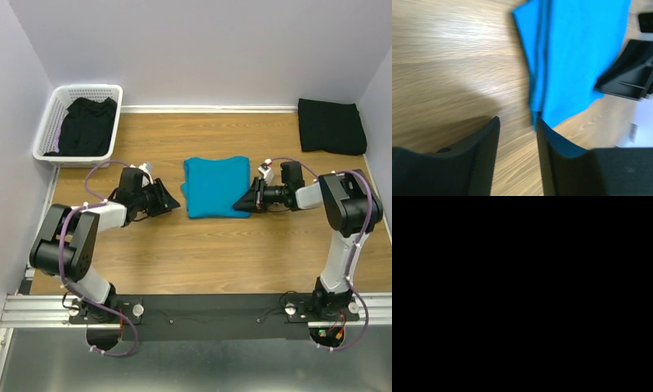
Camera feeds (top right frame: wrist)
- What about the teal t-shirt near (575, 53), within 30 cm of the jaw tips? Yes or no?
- yes
